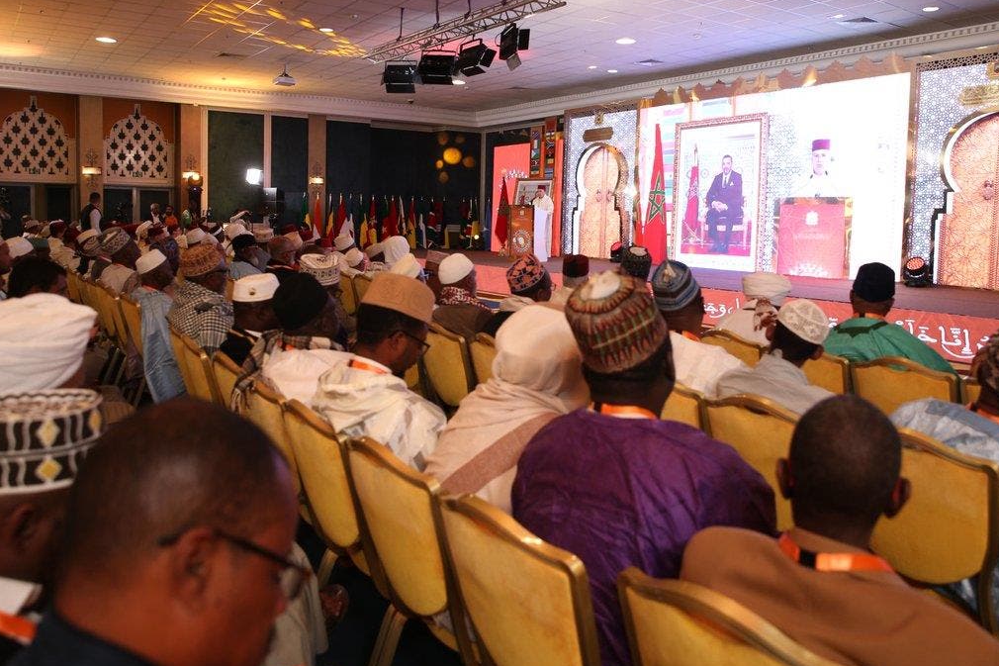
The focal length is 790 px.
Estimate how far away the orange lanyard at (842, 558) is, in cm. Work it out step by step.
Edges: (778, 544), (893, 571)
Real size ≈ 18.1 cm
Size in pixels = √((893 − 778)² + (571 − 544)²) = 118 px
Depth = focal length × real size ÷ size in pixels = 790 × 18.1 ÷ 118 = 121.2 cm
